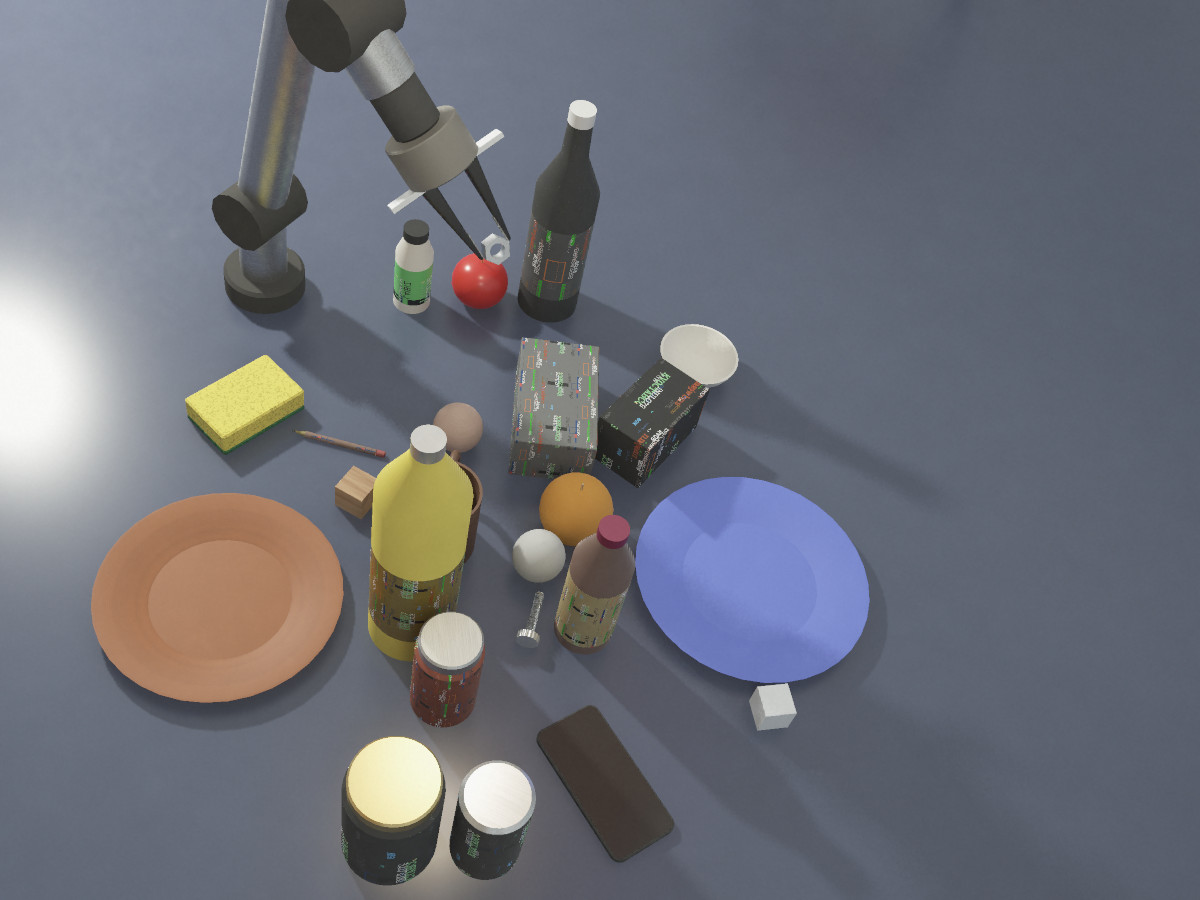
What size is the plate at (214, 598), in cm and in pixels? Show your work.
Actual span ~ 24.1 cm
Edges: (92, 598), (342, 598)
Apparent span = 342 - 92 = 250 px
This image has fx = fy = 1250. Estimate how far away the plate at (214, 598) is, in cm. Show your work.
Distance from the camera = focal length * actual span / apparent span = 1250 * 24.1 / 250 = 120.5 cm
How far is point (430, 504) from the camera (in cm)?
106.7
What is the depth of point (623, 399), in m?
1.421
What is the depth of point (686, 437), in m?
1.497
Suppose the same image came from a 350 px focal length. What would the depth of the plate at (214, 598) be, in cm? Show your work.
Distance from the camera = focal length * actual span / apparent span = 350 * 24.1 / 250 = 33.7 cm
